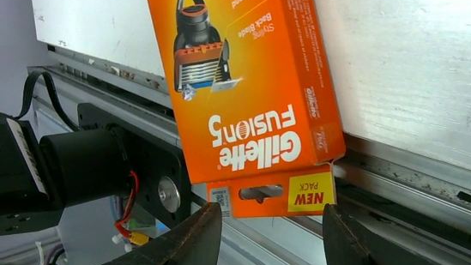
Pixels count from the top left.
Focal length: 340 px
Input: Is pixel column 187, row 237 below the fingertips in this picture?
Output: yes
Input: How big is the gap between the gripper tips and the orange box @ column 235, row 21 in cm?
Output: approx. 8.9 cm
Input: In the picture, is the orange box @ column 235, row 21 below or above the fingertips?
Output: above
